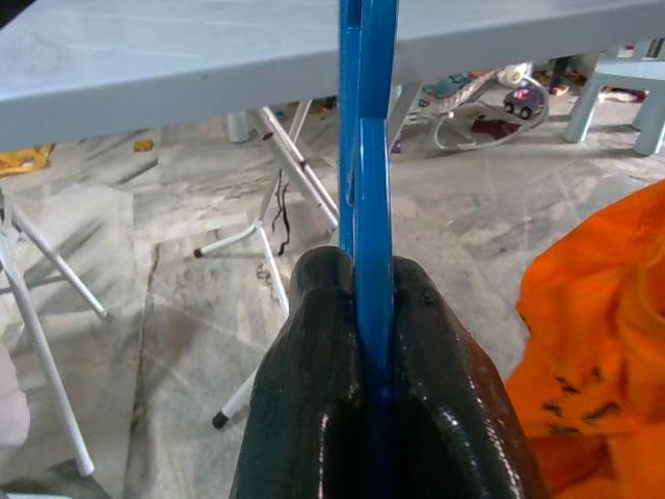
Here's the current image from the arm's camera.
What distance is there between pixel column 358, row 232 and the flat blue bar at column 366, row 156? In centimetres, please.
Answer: 1.6cm.
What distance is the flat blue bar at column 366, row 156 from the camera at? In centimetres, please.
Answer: 8.1cm.
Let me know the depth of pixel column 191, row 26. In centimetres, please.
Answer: 45.3cm.
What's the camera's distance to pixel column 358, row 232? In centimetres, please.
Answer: 7.4cm.
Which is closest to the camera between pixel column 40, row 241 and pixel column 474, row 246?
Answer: Pixel column 40, row 241.
